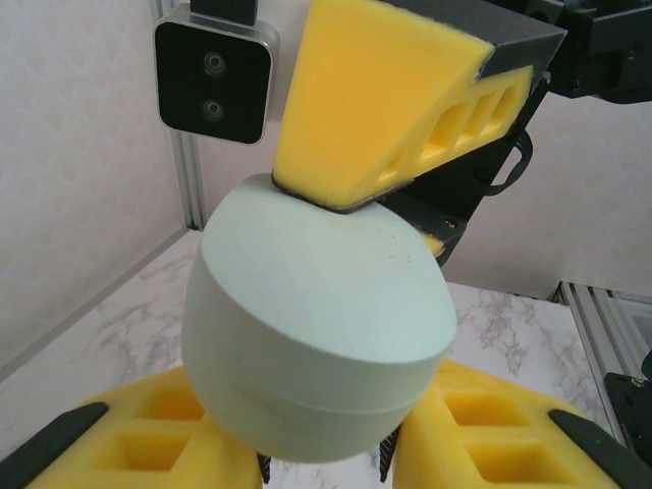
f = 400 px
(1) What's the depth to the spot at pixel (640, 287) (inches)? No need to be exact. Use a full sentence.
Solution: Looking through the camera, the spot at pixel (640, 287) is about 26 in away.
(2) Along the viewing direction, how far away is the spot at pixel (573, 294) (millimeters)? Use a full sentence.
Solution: The depth of the spot at pixel (573, 294) is 678 mm.
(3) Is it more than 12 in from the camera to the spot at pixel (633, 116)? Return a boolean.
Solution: true
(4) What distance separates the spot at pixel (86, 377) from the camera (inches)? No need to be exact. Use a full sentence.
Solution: Looking through the camera, the spot at pixel (86, 377) is about 19 in away.
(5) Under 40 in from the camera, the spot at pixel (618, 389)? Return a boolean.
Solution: true
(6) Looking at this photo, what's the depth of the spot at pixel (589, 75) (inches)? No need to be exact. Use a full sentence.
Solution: The spot at pixel (589, 75) has a depth from the camera of 7 in.
